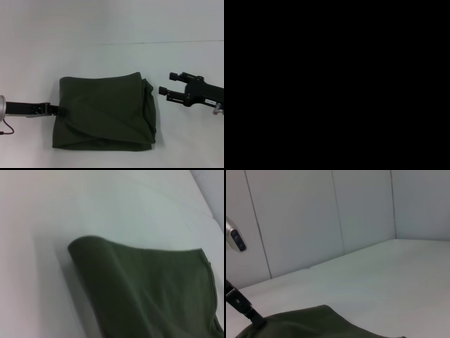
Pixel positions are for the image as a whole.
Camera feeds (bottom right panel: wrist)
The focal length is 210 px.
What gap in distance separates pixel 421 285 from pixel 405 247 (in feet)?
1.549

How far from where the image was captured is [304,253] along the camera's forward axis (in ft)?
3.116

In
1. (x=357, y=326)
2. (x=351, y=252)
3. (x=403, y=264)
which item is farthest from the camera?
(x=351, y=252)

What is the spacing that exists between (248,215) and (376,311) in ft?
1.947

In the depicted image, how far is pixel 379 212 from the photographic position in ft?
3.929

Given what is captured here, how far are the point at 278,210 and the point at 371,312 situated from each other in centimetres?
58.0

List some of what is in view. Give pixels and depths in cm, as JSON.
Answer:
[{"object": "shirt", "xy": [314, 324], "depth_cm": 47.5}]

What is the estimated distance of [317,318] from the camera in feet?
1.628

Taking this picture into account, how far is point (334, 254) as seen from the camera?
41.21 inches

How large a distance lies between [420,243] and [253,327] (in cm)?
88.2

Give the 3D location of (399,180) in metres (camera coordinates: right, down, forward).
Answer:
(0.321, -0.409, 1.165)

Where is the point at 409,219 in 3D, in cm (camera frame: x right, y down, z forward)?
(38.4, -19.7, 118.4)

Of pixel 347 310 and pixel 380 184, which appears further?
pixel 380 184

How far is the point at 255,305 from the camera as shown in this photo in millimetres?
627

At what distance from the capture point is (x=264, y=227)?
2.742 feet

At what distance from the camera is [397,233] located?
1.282m

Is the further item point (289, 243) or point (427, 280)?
point (289, 243)

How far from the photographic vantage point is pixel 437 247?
3.149ft
